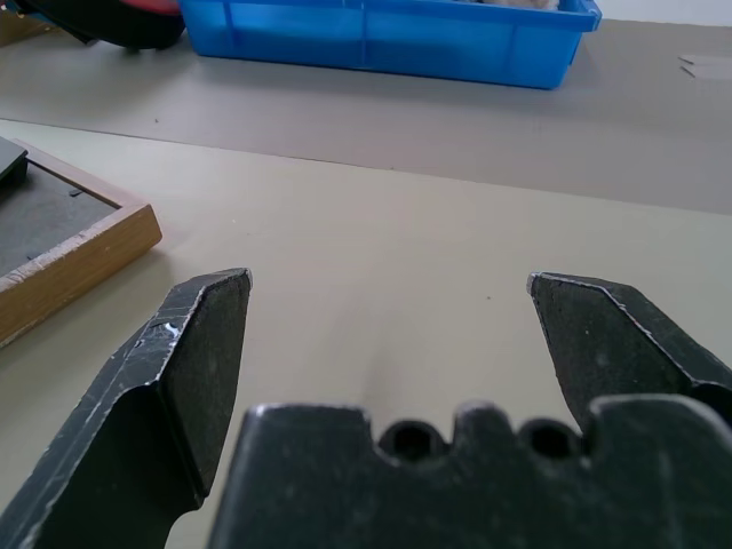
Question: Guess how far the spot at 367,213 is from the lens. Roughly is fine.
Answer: 9 inches

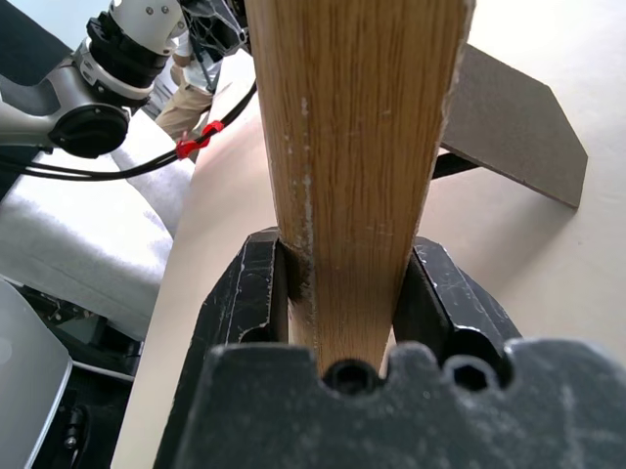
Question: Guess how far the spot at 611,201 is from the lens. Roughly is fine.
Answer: 5 inches

